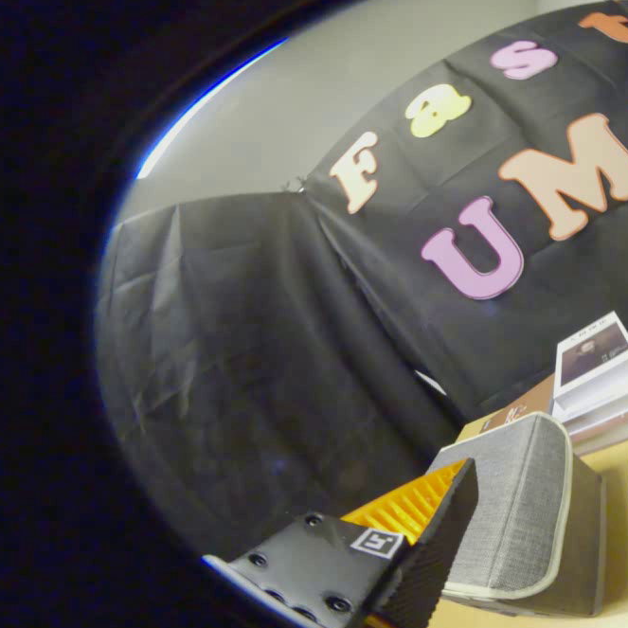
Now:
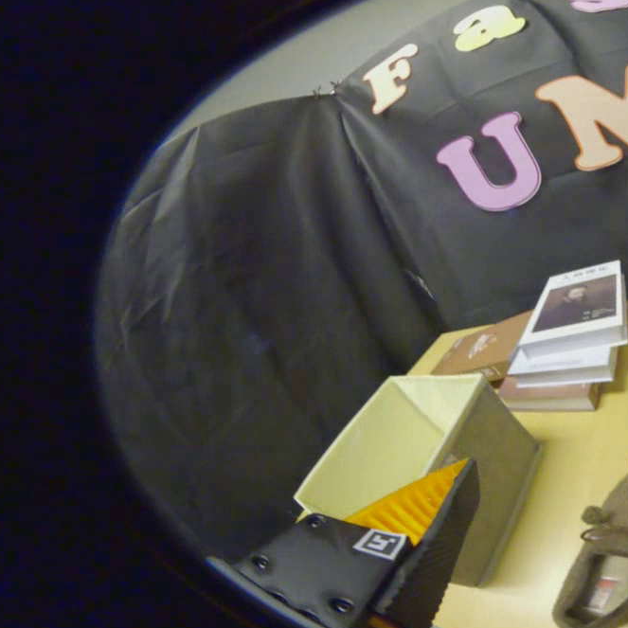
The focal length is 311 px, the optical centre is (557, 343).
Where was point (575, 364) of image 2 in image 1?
[608, 399]
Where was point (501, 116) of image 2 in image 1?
[474, 203]
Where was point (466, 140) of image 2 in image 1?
[446, 232]
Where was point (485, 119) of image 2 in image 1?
[460, 208]
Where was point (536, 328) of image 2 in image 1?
[563, 381]
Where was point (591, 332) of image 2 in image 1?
[613, 369]
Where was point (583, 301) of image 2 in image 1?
[597, 350]
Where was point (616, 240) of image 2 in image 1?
[603, 298]
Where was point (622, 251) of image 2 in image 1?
[613, 304]
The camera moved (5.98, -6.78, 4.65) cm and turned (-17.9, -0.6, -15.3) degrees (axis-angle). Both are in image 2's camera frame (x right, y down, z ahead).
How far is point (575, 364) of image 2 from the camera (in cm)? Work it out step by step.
Match in image 1: (608, 399)
Lens distortion: too large to triangulate
Estimated depth ≈ 44.6 cm
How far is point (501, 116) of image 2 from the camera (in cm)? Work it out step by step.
Match in image 1: (474, 203)
Lens distortion: too large to triangulate
Estimated depth ≈ 61.2 cm
